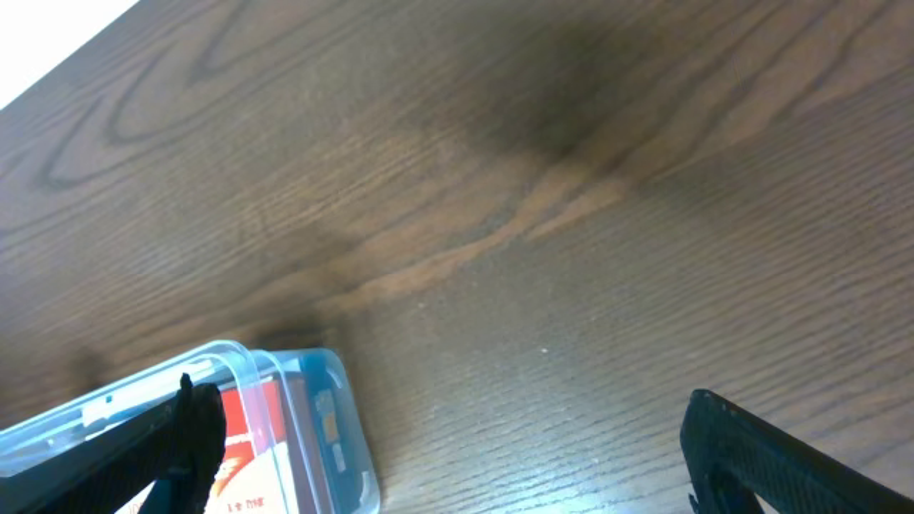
For the hand to aim right at the container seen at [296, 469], up or down according to its camera?
Down.
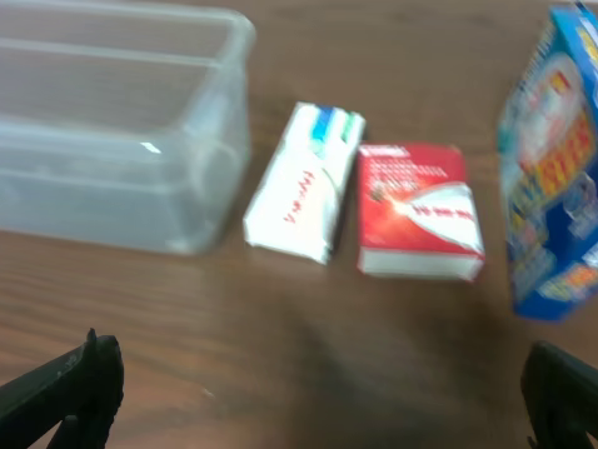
For the hand to aim right at the container seen at [88, 136], up or down according to its camera?
Up.
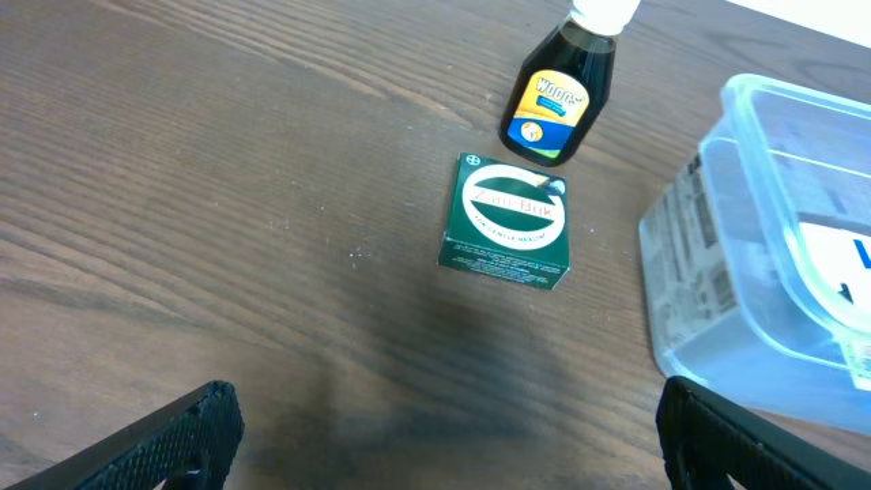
For the hand to aim right at the bottle, up or down according to its camera?
Up.
